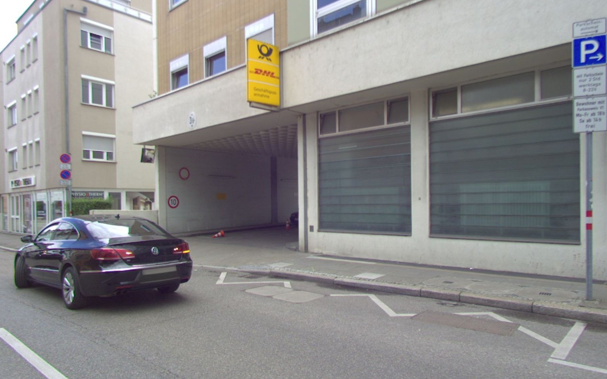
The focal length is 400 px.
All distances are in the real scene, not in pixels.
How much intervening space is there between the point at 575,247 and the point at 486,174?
6.92 ft

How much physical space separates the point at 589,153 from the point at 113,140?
20.7 meters

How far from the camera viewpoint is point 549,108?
7.97m

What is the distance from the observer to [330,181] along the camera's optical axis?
11.5 m

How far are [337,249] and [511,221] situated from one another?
446 cm

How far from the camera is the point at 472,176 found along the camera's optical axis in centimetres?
884

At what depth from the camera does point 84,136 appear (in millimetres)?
20300

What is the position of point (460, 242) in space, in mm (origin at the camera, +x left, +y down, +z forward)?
(-3471, 1146, 8947)

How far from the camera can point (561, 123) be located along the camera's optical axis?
308 inches

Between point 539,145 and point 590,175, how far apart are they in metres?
1.03

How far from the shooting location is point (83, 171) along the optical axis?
20.0 m

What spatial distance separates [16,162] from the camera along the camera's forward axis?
24436 mm

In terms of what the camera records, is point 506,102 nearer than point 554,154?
No

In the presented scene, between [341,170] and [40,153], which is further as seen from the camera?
[40,153]

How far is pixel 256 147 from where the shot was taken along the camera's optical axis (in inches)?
731

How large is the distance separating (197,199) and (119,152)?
5696mm

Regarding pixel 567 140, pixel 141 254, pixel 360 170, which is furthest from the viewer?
pixel 360 170

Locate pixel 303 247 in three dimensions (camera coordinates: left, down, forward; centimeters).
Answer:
(0, 169, 1203)

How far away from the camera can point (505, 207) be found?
8562 millimetres

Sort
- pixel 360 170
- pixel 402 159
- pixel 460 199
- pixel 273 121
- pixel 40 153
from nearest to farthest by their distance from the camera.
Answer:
pixel 460 199 < pixel 402 159 < pixel 360 170 < pixel 273 121 < pixel 40 153

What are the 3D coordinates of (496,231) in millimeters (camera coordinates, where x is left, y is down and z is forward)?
(-4086, 869, 8588)

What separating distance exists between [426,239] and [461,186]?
1415mm

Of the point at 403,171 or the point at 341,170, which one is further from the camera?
the point at 341,170
